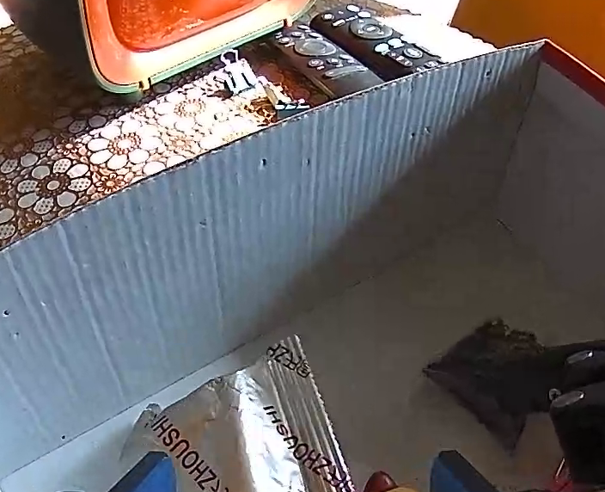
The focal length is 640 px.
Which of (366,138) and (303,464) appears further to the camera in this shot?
(366,138)

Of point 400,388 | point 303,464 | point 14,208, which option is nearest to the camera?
point 303,464

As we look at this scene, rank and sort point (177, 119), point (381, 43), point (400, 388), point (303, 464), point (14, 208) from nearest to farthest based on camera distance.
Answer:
point (303, 464), point (400, 388), point (14, 208), point (177, 119), point (381, 43)

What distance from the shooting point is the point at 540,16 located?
0.573 m

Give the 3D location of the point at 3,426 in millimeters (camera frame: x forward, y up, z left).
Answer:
(205, -62, 107)

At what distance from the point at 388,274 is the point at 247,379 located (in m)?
0.116

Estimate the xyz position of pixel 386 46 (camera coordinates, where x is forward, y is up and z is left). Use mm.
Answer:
(416, 134, -56)

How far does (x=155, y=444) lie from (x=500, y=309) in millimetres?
176

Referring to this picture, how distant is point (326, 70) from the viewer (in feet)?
1.276

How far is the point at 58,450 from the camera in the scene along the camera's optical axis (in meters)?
0.233

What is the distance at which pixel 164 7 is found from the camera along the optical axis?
34.9cm

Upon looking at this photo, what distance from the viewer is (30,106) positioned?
1.268 ft

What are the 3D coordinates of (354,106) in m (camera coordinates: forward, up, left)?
(0.218, 0.048, -0.018)

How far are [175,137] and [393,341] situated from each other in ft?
0.587

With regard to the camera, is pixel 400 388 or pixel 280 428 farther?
pixel 400 388

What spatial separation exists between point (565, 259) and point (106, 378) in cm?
21.9

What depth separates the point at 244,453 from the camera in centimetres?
18.5

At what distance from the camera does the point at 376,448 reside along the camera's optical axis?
245 mm

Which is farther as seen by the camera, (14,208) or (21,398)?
(14,208)

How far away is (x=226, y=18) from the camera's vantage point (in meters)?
0.387

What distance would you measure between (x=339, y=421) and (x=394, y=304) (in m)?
0.065

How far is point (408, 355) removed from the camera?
0.274 meters

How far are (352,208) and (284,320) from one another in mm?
59
